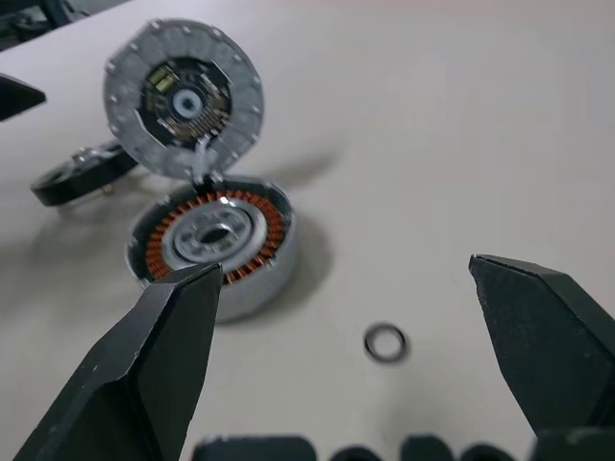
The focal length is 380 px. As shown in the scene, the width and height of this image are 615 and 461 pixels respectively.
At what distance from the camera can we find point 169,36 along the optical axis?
8.31 inches

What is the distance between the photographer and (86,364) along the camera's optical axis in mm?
61

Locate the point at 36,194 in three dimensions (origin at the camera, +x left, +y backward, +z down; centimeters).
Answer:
(17.8, -25.0, -2.3)

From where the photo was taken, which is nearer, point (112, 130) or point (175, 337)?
point (175, 337)

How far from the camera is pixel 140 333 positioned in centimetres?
6.6

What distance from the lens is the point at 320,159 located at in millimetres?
278

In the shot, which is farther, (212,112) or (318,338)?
(212,112)

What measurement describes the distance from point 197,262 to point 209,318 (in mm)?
106

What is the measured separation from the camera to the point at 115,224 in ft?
0.843

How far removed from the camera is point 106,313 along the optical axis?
0.204m

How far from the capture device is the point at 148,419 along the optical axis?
61 millimetres

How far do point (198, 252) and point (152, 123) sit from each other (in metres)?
0.086

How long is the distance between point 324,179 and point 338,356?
0.130 m

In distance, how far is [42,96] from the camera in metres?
0.217

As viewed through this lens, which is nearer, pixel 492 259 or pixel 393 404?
pixel 492 259

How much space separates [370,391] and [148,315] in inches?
4.59

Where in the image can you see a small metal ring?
(385,343)

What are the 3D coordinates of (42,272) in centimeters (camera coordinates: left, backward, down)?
(16.2, -23.3, 2.7)
